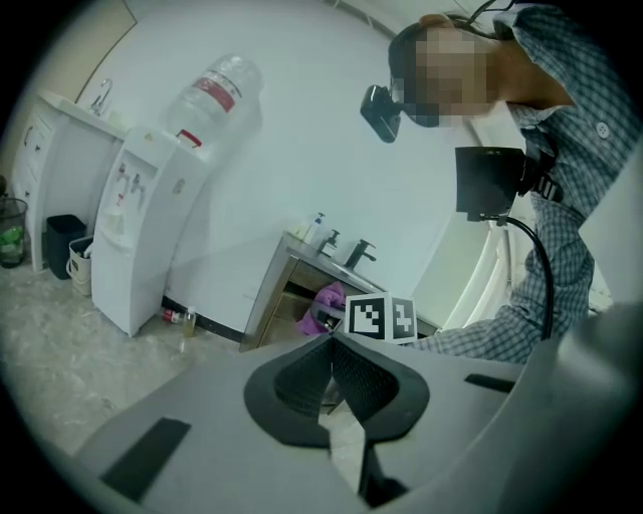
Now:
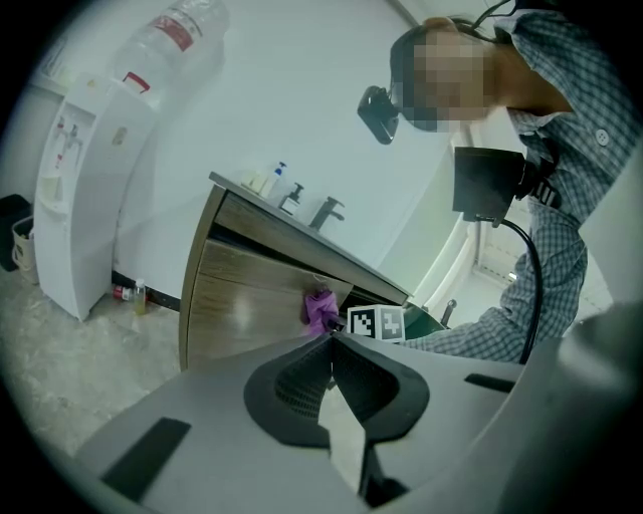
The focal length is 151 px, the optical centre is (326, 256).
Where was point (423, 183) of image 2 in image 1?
[447, 215]
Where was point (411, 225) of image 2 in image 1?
[438, 257]
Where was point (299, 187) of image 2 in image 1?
[336, 232]
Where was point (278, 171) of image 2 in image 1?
[318, 220]
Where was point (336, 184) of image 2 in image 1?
[367, 227]
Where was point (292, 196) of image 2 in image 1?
[330, 241]
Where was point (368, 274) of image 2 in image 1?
hidden
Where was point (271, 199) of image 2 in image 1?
[312, 244]
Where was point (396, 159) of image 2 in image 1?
[419, 197]
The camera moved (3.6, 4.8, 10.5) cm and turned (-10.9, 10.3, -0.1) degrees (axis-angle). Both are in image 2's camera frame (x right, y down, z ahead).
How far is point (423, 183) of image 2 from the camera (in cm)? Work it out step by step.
Same point in image 1: (447, 215)
Lens distortion: too large to triangulate
Estimated depth ~ 113.0 cm
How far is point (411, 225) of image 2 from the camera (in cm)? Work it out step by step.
Same point in image 1: (438, 257)
Lens distortion: too large to triangulate
Estimated depth ~ 134.6 cm
